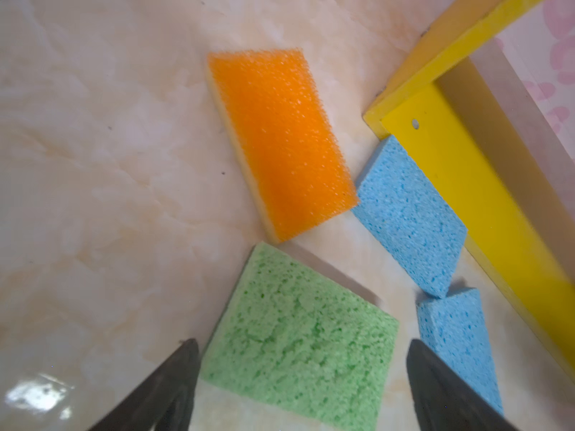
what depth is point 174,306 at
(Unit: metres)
around 0.135 metres
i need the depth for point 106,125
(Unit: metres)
around 0.137 metres
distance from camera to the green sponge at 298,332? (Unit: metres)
around 0.142 metres
